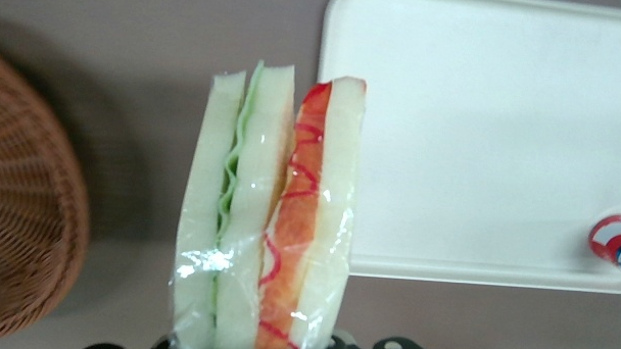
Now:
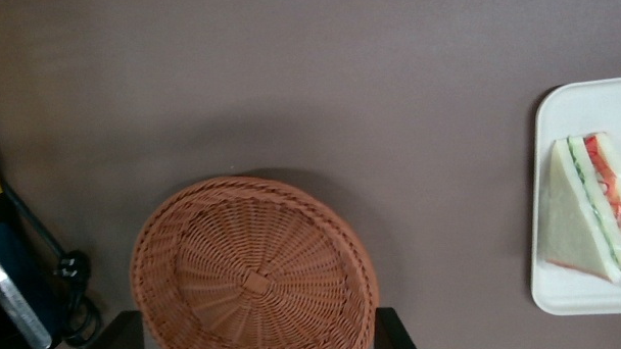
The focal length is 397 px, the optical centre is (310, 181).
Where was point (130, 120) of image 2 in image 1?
out of view
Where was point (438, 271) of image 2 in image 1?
hidden
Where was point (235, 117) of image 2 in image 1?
out of view
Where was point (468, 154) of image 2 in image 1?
[241, 54]
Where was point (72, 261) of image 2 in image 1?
out of view
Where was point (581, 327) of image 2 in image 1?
[351, 291]
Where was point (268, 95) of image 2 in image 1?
out of view
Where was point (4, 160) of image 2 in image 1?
out of view
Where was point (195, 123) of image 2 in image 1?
out of view
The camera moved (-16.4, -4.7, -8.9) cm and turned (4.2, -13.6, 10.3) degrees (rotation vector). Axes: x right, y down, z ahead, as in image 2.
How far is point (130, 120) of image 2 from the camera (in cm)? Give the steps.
Same point in image 1: out of view, so can't triangulate
Estimated depth ≈ 46.6 cm
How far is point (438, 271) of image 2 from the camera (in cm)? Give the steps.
Same point in image 1: hidden, so can't triangulate
Estimated depth ≈ 47.5 cm
